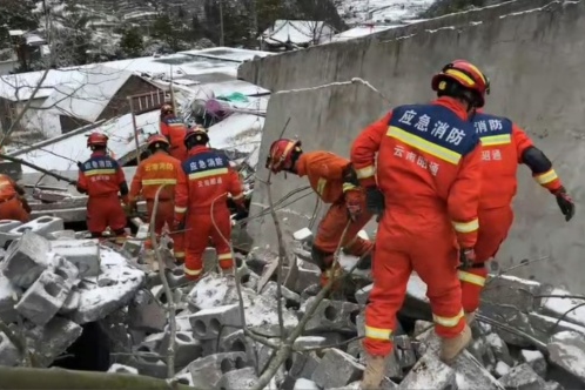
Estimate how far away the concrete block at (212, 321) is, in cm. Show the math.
Edge pixels: (191, 328), (241, 317)
True size ≈ 35.0 cm
Size in pixels = sqrt((241 - 191)^2 + (328 - 317)^2) = 51 px
Focal length ≈ 640 px
Depth = focal length * true size / size in pixels = 640 * 35.0 / 51 = 439.2 cm
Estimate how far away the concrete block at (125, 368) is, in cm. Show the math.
Edge pixels: (108, 368), (138, 370)
True size ≈ 18.2 cm
Size in pixels = sqrt((138 - 108)^2 + (370 - 368)^2) = 30 px
Depth = focal length * true size / size in pixels = 640 * 18.2 / 30 = 388.3 cm
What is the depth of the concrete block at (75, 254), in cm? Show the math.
Edge pixels: (52, 250), (100, 250)
True size ≈ 33.3 cm
Size in pixels = 100 - 52 = 48 px
Depth = focal length * true size / size in pixels = 640 * 33.3 / 48 = 444.0 cm
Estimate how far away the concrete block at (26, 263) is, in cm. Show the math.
Edge pixels: (45, 238), (8, 278)
True size ≈ 34.4 cm
Size in pixels = sqrt((45 - 8)^2 + (278 - 238)^2) = 54 px
Depth = focal length * true size / size in pixels = 640 * 34.4 / 54 = 407.7 cm
